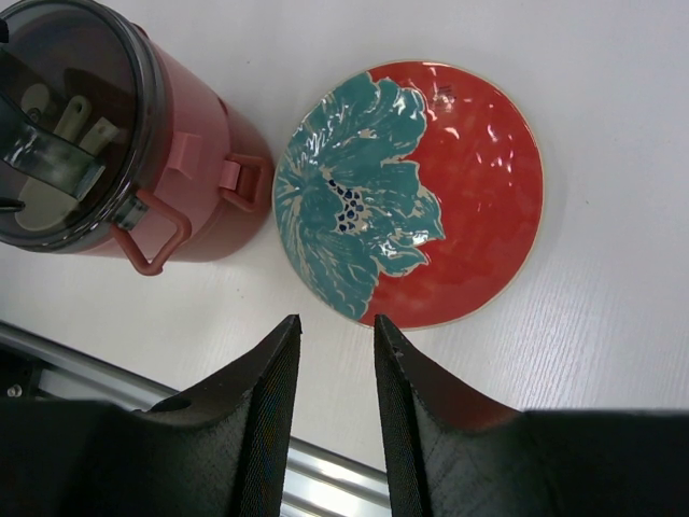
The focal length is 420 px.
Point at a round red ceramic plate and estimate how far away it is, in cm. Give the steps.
Location: (407, 194)
Edges: (279, 227), (540, 162)
Apparent size = sqrt((540 - 279)^2 + (227 - 162)^2) = 269 px
Real size ≈ 20.9 cm
Depth = focal length * real size / apparent size = 420 * 20.9 / 269 = 32.6 cm
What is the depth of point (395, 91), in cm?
34.4
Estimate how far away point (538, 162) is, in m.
0.306
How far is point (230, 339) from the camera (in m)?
0.391
